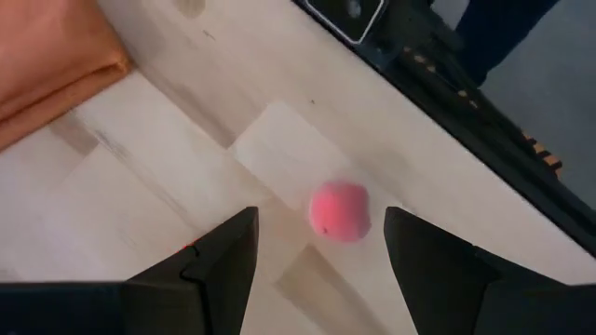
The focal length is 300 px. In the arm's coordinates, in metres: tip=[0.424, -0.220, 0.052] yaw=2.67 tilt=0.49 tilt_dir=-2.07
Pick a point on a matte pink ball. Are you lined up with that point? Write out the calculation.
Matte pink ball: at (340, 220)
Spot straight below the gripper: (319, 219)
Gap right in the image ≈ 0.010 m
Gap up in the image ≈ 0.000 m
Image right, in the arm's axes = (cos(yaw), sin(yaw)) = (cos(2.67), sin(2.67)) = (-0.891, 0.454)
Image up, in the arm's axes = (-sin(yaw), cos(yaw)) = (-0.454, -0.891)
Move = gap right · image right + gap up · image up = 0.010 · (-0.891, 0.454) + 0.000 · (-0.454, -0.891) = (-0.009, 0.005) m
Goal = tip + move = (0.424, -0.220) + (-0.009, 0.005) = (0.415, -0.215) m
Distance to move = √((-0.009)² + 0.005²) = 0.010 m
Lined up (within 0.02 m)? 0.010 < 0.02, so yes
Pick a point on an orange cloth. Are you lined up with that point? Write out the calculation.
Orange cloth: at (62, 54)
Spot straight below the gripper: (319, 219)
Gap right in the image ≈ -0.137 m
Gap up in the image ≈ 0.090 m
Image right, in the arm's axes = (cos(yaw), sin(yaw)) = (cos(2.67), sin(2.67)) = (-0.891, 0.454)
Image up, in the arm's axes = (-sin(yaw), cos(yaw)) = (-0.454, -0.891)
Move = gap right · image right + gap up · image up = -0.137 · (-0.891, 0.454) + 0.090 · (-0.454, -0.891) = (0.081, -0.142) m
Goal = tip + move = (0.424, -0.220) + (0.081, -0.142) = (0.505, -0.362) m
Distance to move = √(0.081² + (-0.142)²) = 0.163 m
Lined up (within 0.02 m)? 0.163 ≥ 0.02, so no
